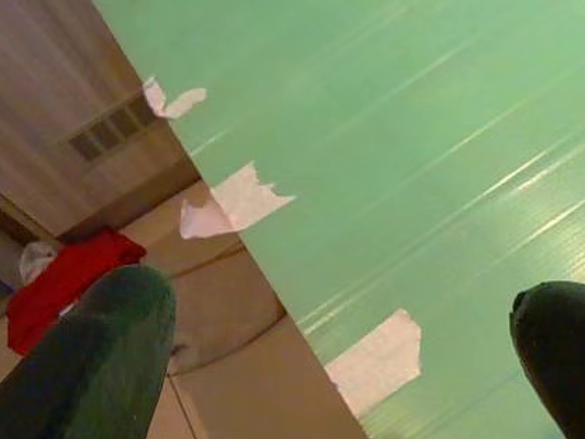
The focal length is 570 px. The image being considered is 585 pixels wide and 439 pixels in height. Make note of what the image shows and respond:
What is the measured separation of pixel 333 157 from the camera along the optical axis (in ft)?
1.14

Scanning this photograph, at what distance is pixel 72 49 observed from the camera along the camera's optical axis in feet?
2.64

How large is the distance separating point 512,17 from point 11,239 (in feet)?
2.89

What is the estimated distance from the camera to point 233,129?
0.39 m

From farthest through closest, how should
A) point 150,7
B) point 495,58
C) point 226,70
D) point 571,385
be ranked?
point 150,7 > point 226,70 > point 495,58 > point 571,385

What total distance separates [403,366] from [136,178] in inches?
30.58

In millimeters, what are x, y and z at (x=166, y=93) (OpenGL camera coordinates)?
(-94, 94, -439)

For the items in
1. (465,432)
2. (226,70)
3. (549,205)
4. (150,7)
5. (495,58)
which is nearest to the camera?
(465,432)

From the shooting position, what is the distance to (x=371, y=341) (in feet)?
0.90

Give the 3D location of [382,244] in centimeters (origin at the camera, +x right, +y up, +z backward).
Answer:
(4.7, -1.3, -30.2)

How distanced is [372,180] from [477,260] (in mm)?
79

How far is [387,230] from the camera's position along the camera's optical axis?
0.31m

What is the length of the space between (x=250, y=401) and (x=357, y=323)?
59.5cm

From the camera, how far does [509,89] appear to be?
333 mm

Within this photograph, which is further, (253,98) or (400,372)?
(253,98)

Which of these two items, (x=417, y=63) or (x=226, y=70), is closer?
(x=417, y=63)

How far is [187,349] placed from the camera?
88.0 centimetres

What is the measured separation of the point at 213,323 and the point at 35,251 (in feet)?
1.12

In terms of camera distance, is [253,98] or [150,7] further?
[150,7]

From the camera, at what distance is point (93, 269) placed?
0.96 meters

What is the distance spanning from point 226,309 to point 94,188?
0.29 m

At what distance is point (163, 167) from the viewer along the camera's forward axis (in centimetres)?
97.1

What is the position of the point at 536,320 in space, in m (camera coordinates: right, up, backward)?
(0.040, -0.017, -0.093)
